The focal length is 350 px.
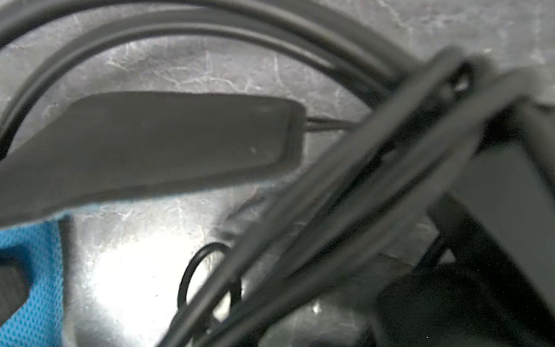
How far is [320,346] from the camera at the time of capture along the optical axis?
0.426 ft

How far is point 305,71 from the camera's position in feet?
0.367

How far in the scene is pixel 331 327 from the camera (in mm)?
128

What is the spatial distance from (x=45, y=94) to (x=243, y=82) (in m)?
0.075

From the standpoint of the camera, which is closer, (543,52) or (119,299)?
(543,52)

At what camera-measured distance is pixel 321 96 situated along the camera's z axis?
0.372ft

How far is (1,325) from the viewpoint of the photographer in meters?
0.110

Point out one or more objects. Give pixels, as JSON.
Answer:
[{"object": "headband", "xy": [165, 146]}]

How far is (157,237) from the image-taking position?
0.410 feet

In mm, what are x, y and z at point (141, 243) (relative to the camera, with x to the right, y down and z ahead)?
(-52, 25, 126)

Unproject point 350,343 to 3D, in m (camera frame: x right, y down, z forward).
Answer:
(0.024, 0.054, 0.129)

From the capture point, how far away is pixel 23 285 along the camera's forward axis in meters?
0.113

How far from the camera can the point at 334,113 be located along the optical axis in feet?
0.375

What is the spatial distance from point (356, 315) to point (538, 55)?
0.300 feet

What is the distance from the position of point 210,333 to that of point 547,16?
0.120 meters

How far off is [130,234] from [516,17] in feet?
0.455
